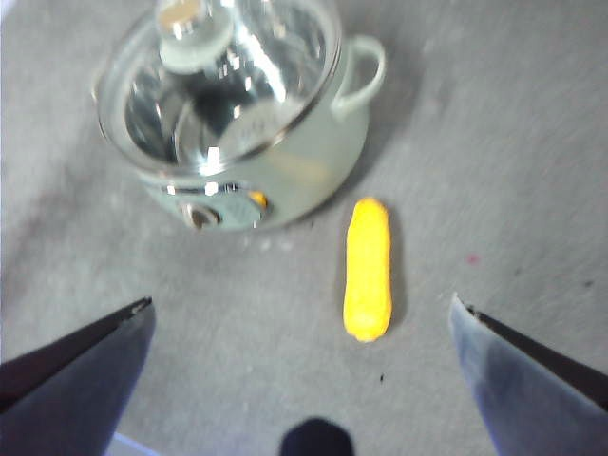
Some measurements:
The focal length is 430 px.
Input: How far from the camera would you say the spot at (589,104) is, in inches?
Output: 16.1 inches.
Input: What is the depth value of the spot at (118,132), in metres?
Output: 0.395 metres.
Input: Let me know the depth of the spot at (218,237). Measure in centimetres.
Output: 47.5 centimetres.
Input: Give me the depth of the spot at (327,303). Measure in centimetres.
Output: 40.8 centimetres.
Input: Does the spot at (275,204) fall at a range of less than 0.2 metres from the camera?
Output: No.
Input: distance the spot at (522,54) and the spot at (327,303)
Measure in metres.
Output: 0.331 metres.
